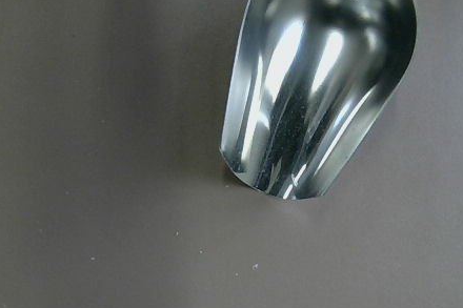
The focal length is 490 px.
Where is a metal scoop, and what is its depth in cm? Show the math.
Position in the image: (328, 36)
Edges: (236, 59), (392, 90)
Size in pixels = √((392 - 236)² + (90 - 59)²) = 159 px
Real size ≈ 9.1 cm
Distance = focal length · real size / size in pixels = 490 · 9.1 / 159 = 28.0 cm
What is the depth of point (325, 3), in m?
0.28
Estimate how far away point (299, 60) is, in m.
0.28
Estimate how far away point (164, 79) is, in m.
0.30
